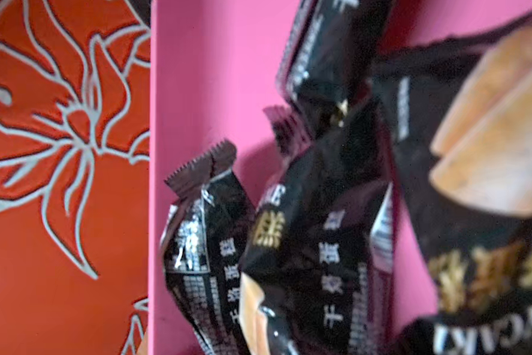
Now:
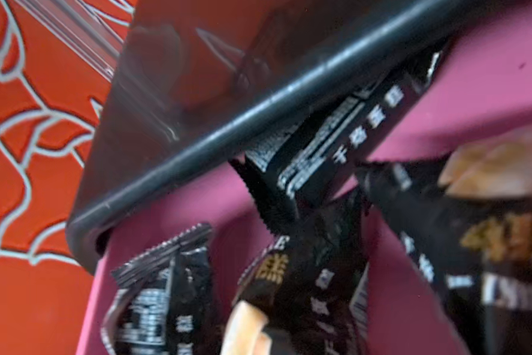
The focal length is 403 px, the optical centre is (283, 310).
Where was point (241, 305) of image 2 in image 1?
moved
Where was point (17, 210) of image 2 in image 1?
[119, 114]
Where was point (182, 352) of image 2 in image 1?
moved
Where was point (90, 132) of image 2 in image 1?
hidden
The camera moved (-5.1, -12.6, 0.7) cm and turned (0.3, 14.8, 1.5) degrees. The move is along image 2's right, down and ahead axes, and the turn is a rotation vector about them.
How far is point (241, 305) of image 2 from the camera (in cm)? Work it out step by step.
Match in image 1: it moved, so can't triangulate
Estimated depth ≈ 10.7 cm
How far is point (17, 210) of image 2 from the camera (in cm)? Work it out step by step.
Match in image 1: (119, 114)
Lens distortion: small, but non-square pixels can throw off triangulation
Estimated depth ≈ 45.0 cm
